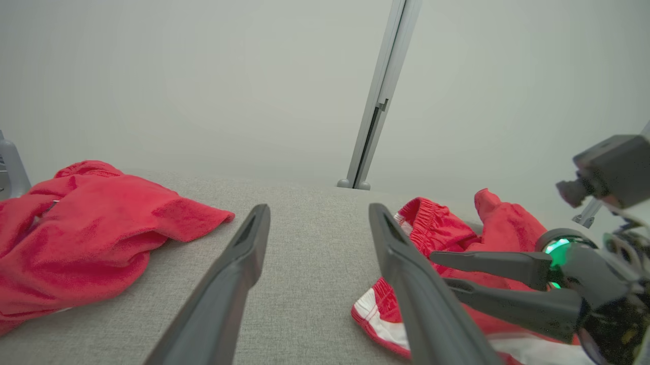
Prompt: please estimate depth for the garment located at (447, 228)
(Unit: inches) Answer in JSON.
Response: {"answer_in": 10.8}

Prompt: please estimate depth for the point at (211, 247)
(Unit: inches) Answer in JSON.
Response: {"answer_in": 10.1}

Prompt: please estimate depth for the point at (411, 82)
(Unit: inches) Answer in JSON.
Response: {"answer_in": 26.4}

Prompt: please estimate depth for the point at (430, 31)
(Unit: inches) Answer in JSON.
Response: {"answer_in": 24.2}

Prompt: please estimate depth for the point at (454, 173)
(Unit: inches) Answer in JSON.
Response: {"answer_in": 32.7}

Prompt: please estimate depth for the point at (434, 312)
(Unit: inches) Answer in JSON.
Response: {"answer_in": 2.4}

